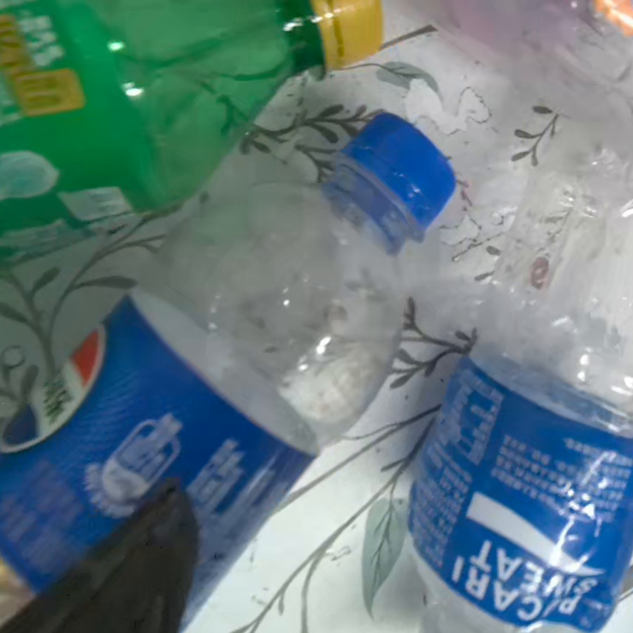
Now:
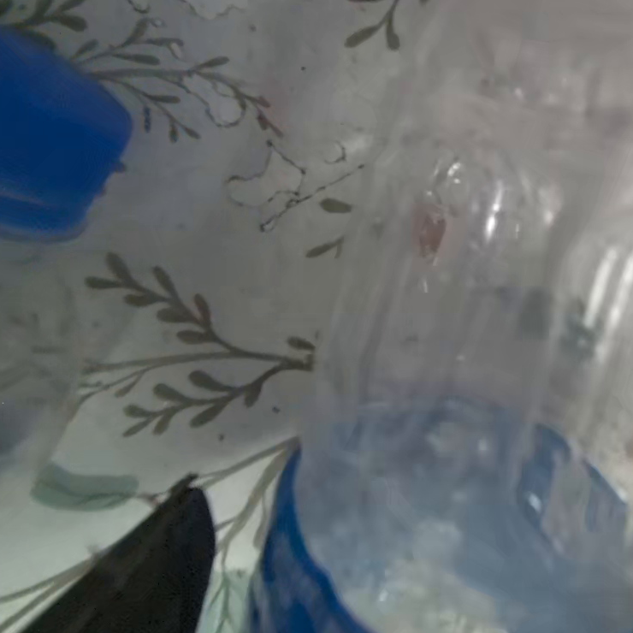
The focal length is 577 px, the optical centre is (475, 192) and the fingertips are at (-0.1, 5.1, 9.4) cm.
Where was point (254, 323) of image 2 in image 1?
[439, 320]
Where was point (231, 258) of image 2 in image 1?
[435, 277]
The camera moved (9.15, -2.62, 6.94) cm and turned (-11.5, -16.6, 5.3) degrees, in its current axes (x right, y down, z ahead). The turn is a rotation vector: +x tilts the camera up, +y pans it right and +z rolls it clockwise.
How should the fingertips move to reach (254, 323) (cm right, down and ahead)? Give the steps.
In image 1: (439, 320)
Lens distortion: small
With the camera's turn undone = (439, 320) rotated by (11.5, 16.6, -5.3) degrees = (614, 198)
Shift in x = 614 - 254 = 360 px
Pixels from centre = 614 - 475 = 139 px
Depth = (focal length * move right - pixels from centre * move ahead) / shift = (577 * 9.15 - 139 * 6.94) / 360 = (5279.55 - 964.66) / 360 = 4314.89 / 360 = 12.0 cm
Right of the camera ≈ -4.6 cm
Down from the camera ≈ 2.5 cm
Offset = (right, down, depth) - fingertips = (-4.6, 2.5, 12.0) - (-0.1, 5.1, 9.4) = (-4.5, -2.6, 2.6) cm
Between the fingers? no
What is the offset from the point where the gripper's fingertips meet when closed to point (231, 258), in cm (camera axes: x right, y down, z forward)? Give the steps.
In image 1: (435, 277)
Lens distortion: small
With the camera's turn undone = (435, 277) rotated by (11.5, 16.6, -5.3) degrees = (607, 156)
Shift in x = 607 - 231 = 376 px
Pixels from centre = 607 - 475 = 132 px
Depth = (focal length * move right - pixels from centre * move ahead) / shift = (577 * 9.15 - 132 * 6.94) / 376 = (5279.55 - 916.08) / 376 = 4363.47 / 376 = 11.6 cm
Right of the camera = (x - centre x) * depth / focal length = (231 - 475) * 11.6 / 577 = -4.9 cm
Down from the camera = (y - centre y) * depth / focal length = (258 - 192) * 11.6 / 577 = 1.3 cm
Offset = (right, down, depth) - fingertips = (-4.9, 1.3, 11.6) - (-0.1, 5.1, 9.4) = (-4.8, -3.8, 2.2) cm
Between the fingers? no
